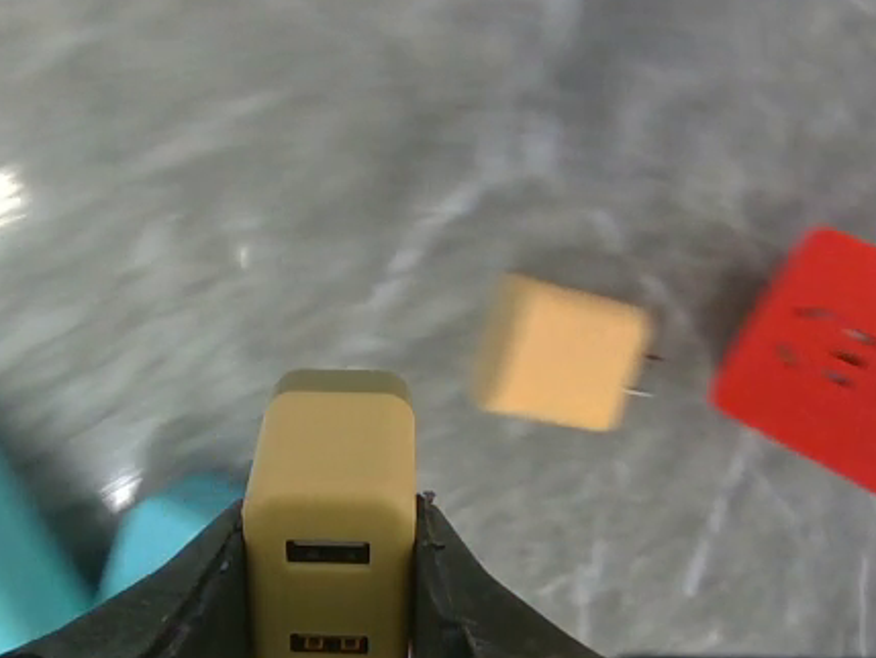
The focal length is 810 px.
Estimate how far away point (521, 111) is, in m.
0.24
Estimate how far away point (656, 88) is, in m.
0.25
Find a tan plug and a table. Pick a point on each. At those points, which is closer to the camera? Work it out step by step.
Tan plug: at (333, 530), depth ≈ 12.4 cm
Table: at (203, 144), depth ≈ 23.3 cm
Compare the depths: 12.4 < 23.3
Closer to the camera: tan plug
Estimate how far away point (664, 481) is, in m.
0.30
